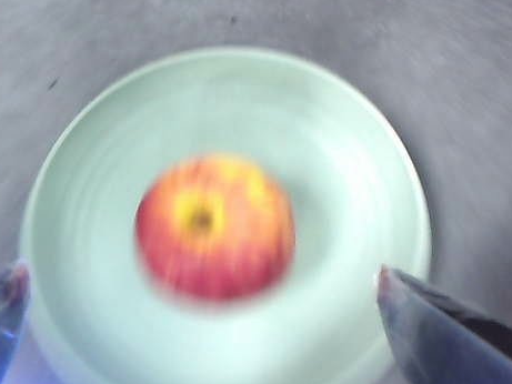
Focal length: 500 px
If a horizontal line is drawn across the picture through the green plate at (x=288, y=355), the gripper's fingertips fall above it.
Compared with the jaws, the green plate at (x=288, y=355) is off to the right.
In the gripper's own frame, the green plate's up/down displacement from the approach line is 3.7 inches down.
